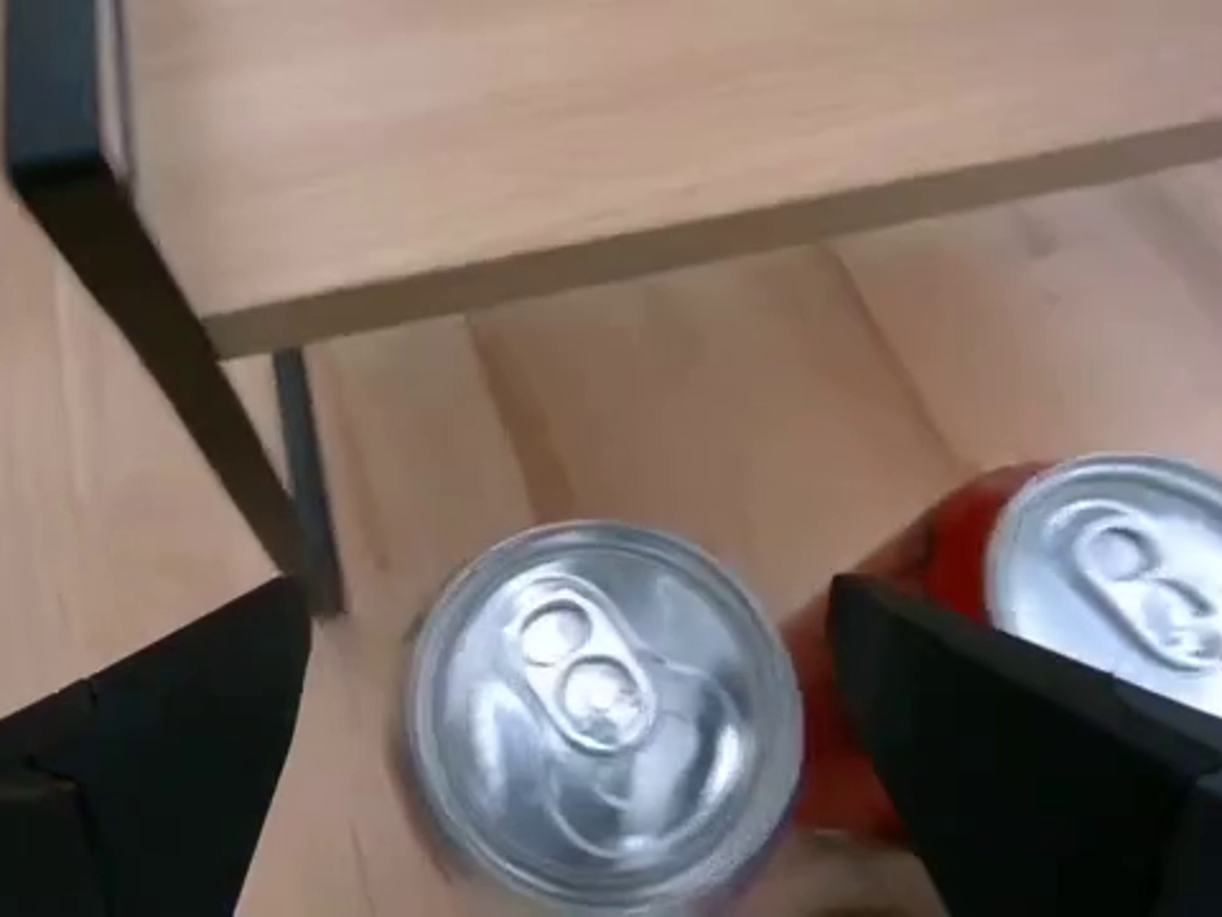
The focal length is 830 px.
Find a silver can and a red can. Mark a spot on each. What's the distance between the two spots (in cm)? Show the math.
Silver can: at (604, 699), depth: about 12.1 cm
Red can: at (933, 559), depth: about 13.8 cm
Offset in the image plane: about 6.1 cm
Depth offset = 13.8 - 12.1 = 1.7 cm
Distance = sqrt(offset in the image plane^2 + depth offset^2) = sqrt(6.1^2 + 1.7^2) = 6.3 cm
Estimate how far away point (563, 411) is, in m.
0.276
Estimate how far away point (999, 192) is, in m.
0.142
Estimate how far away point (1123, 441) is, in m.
0.272
